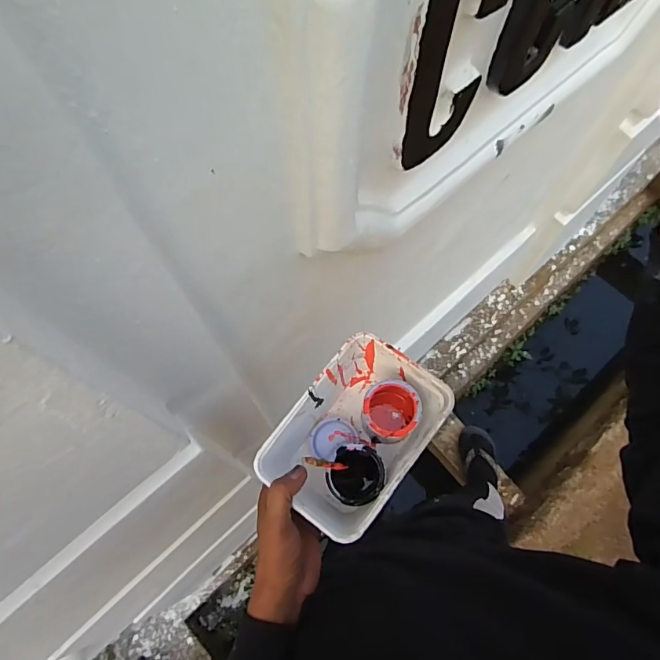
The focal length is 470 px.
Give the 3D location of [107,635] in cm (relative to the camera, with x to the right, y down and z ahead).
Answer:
(-60.1, 83.1, 120.9)

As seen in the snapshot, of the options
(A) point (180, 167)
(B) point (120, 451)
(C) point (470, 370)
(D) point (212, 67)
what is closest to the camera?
(D) point (212, 67)

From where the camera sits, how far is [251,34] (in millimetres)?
260

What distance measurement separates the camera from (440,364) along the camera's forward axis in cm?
147.3

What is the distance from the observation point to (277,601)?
15.55 inches

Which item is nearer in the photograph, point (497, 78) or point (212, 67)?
point (212, 67)

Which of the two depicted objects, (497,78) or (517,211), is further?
(517,211)

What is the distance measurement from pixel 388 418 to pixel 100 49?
380 millimetres

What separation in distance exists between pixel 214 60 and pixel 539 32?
14.25 inches

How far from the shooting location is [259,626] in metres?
0.401

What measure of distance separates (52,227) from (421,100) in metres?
0.302

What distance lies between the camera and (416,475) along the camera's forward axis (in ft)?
6.033

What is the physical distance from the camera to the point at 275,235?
0.407 m

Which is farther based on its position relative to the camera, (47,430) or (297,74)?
(297,74)

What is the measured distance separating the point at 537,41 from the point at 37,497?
58.0 cm

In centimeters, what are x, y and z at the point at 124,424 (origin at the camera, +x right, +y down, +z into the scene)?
(-13.7, 6.5, 31.2)

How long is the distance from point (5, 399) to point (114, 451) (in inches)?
5.17

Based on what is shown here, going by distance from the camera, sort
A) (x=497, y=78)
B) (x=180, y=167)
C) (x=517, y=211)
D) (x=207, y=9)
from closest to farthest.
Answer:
1. (x=207, y=9)
2. (x=180, y=167)
3. (x=497, y=78)
4. (x=517, y=211)

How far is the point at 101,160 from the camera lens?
9.50 inches

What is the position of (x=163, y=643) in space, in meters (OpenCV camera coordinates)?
(-0.452, 0.858, 1.210)

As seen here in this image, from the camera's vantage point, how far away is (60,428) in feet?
0.863

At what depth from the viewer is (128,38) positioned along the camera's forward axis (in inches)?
8.66

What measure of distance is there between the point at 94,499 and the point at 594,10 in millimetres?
683
